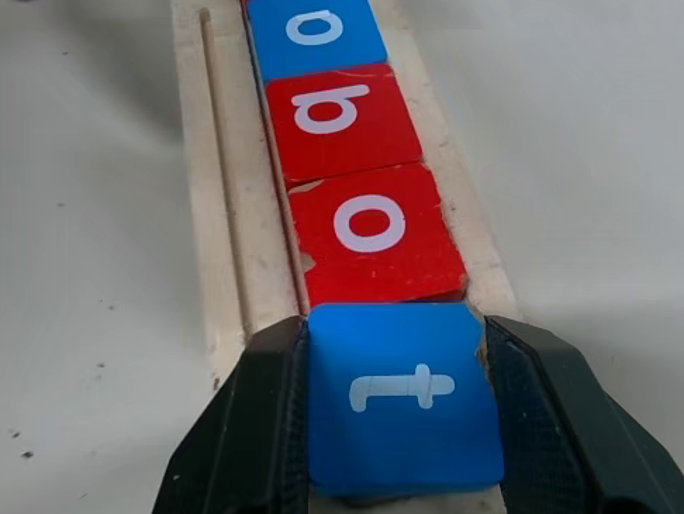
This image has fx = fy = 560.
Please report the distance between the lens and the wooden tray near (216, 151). 12.0 centimeters
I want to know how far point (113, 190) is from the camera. 12.5 centimeters
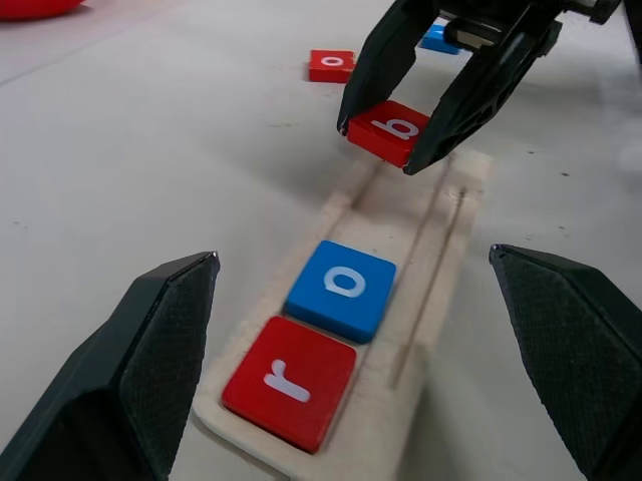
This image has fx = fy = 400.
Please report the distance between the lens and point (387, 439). 10.1 centimeters
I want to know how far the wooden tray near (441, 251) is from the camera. 14.4 centimeters
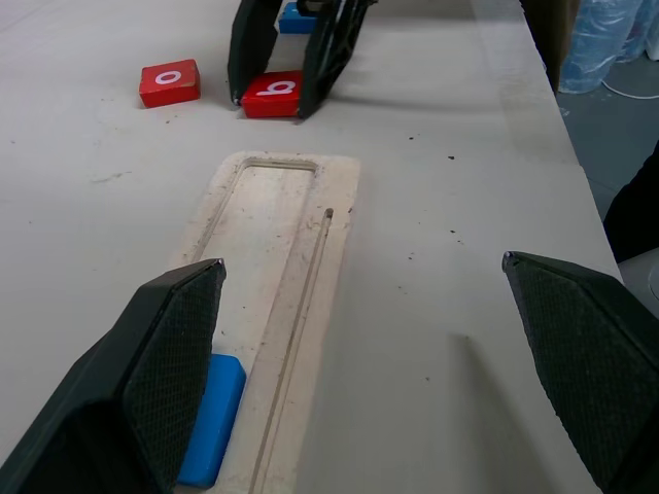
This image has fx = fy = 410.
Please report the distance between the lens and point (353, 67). 22.9 centimeters
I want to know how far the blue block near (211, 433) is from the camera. 9.5 centimeters
